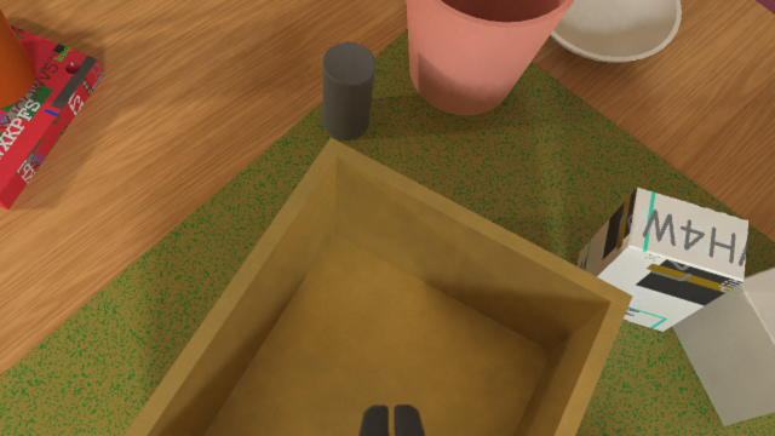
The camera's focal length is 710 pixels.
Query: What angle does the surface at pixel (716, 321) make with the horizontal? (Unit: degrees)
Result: 90°
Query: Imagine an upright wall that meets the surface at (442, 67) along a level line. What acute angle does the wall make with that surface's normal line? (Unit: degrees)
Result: 82°
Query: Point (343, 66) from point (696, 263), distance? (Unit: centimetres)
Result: 18.8 centimeters
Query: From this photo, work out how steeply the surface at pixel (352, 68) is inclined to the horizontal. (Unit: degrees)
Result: 0°
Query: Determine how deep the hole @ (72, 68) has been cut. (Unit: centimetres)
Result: 0.6 centimeters
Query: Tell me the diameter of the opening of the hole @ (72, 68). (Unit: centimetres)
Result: 0.8 centimeters
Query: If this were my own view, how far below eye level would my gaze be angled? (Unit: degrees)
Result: 65°
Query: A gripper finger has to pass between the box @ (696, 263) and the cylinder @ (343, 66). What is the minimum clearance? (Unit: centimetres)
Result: 13.6 centimeters
